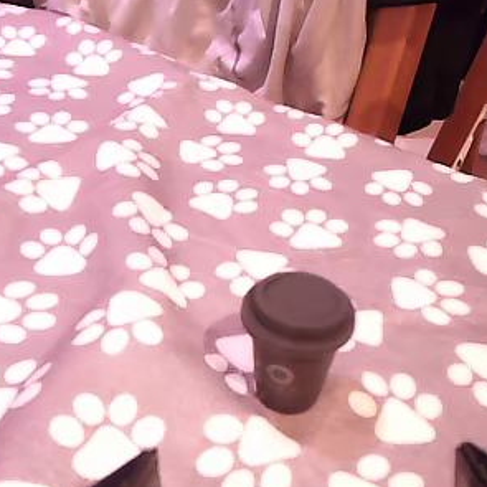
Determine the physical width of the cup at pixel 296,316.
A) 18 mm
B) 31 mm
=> B) 31 mm
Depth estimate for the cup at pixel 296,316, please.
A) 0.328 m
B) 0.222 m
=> B) 0.222 m
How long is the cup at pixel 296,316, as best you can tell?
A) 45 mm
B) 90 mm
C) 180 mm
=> A) 45 mm
